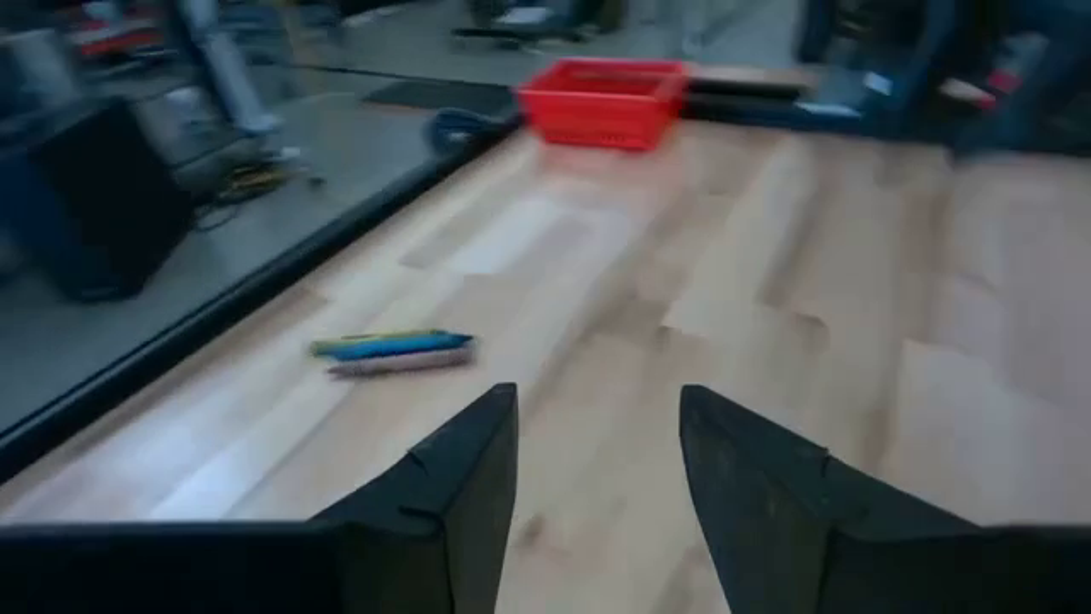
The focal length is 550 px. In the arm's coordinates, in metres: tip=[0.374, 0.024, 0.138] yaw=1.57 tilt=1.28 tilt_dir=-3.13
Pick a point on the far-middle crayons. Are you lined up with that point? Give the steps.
Far-middle crayons: pixel (392, 348)
Where the gripper would land, going straight down: below the picture
Error right in the picture ≈ -0.117 m
Error up in the picture ≈ 0.187 m
Picture right, in the arm's axes = (cos(yaw), sin(yaw)) = (cos(1.57), sin(1.57)) = (0.001, 1.000)
Picture up, in the arm's axes = (-sin(yaw), cos(yaw)) = (-1.000, 0.001)
Move = error right × picture right + error up × picture up = -0.117 × (0.001, 1.000) + 0.187 × (-1.000, 0.001) = (-0.187, -0.117) m
Goal = tip + move = (0.374, 0.024) + (-0.187, -0.117) = (0.187, -0.093) m
Length of the move = √((-0.187)² + (-0.117)²) = 0.221 m
Lined up (within 0.02 m)? 0.221 ≥ 0.02, so no
